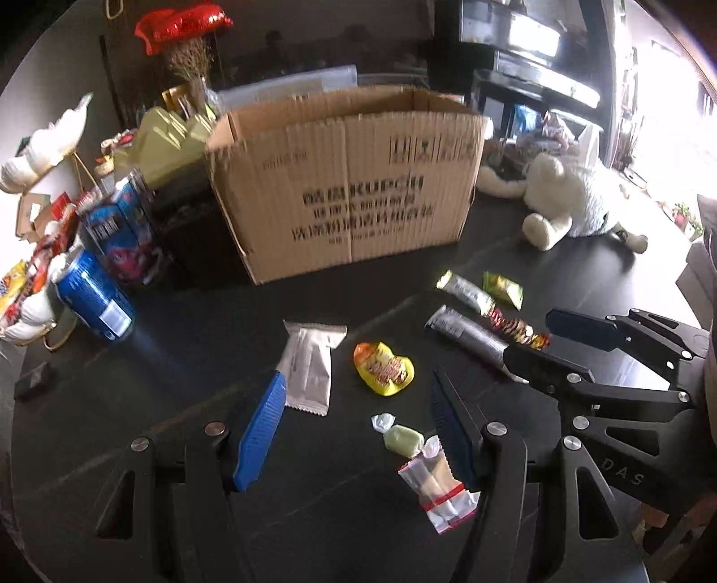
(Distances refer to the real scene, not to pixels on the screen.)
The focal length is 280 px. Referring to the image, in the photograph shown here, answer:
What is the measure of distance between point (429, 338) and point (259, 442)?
0.583ft

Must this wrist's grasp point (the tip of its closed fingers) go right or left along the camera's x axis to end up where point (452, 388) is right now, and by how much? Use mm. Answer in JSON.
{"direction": "right", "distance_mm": 38}

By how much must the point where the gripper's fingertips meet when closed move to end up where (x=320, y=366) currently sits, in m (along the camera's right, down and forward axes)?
(-0.026, 0.011, 0.070)

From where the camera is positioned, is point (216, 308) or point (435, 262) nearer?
point (216, 308)

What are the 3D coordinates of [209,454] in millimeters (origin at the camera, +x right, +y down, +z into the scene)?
(-41, 42, 62)

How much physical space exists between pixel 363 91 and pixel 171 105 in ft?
4.590

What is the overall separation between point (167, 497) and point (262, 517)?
13.3 cm

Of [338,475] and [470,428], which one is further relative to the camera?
[338,475]

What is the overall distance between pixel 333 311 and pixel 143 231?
9.54 inches

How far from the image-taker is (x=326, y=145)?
0.174 meters

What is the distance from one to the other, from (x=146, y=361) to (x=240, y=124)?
0.926 ft

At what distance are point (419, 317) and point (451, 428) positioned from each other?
0.536 ft

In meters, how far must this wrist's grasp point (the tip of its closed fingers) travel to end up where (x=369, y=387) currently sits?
0.083

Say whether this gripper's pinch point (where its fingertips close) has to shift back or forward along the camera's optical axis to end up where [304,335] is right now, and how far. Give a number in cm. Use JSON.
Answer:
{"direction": "forward", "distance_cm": 7.4}

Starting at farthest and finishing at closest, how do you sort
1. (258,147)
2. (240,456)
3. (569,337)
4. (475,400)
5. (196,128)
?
1. (196,128)
2. (475,400)
3. (258,147)
4. (569,337)
5. (240,456)

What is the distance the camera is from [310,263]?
26.9cm

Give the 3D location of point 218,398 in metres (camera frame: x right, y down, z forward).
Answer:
(-0.115, 0.079, 0.203)

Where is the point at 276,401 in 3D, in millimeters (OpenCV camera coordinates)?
(-32, 40, 105)

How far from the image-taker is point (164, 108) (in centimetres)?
91.5

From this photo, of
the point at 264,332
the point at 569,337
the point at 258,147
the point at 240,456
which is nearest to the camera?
the point at 240,456

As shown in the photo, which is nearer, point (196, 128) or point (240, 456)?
point (240, 456)

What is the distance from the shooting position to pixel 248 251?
0.234m

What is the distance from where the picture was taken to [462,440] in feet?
0.246

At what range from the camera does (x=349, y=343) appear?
0.759ft

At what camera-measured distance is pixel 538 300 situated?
9.73 inches

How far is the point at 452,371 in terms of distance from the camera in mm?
209

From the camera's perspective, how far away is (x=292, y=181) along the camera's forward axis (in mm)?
192
